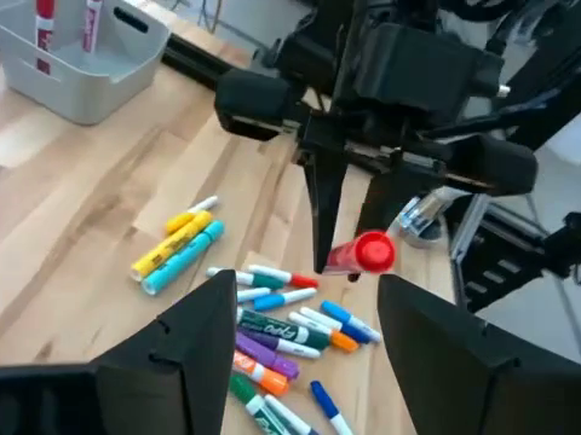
If the arm is centered on the yellow marker at pixel (154, 259) and needs to be centered on the purple marker at pixel (277, 363), does it move left or right in the camera view?
right
In a horizontally flipped copy of this photo, is the red marker at pixel (361, 255) to the left or right of the yellow marker at pixel (154, 259)?
left
Were both items moved onto the same ray from the camera without changing their distances, which would be the occluded one, the purple marker at pixel (277, 363) or the red marker at pixel (361, 255)?
the purple marker
